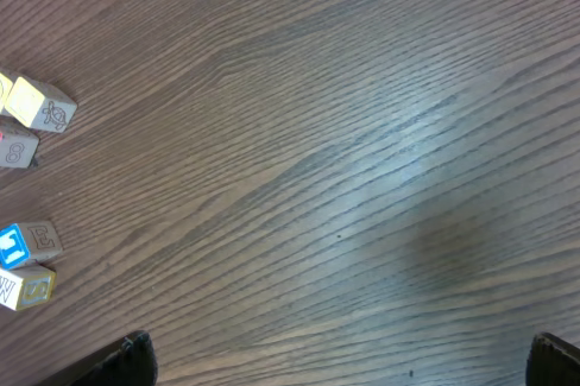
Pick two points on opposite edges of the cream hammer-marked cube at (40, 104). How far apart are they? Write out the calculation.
Actual size ~ 3.6 cm
Edge pixels: (29, 126), (50, 86)
Size in the image = sqrt((50 - 29)**2 + (126 - 86)**2) = 45 px
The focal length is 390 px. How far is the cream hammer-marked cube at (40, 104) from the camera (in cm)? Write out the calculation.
Depth = focal length * actual size / size in the image = 390 * 3.6 / 45 = 31.2 cm
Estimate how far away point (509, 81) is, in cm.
25.0
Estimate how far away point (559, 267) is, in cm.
25.0
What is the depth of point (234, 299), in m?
0.302
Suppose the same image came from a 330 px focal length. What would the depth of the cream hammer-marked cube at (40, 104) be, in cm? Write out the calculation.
Depth = focal length * actual size / size in the image = 330 * 3.6 / 45 = 26.4 cm
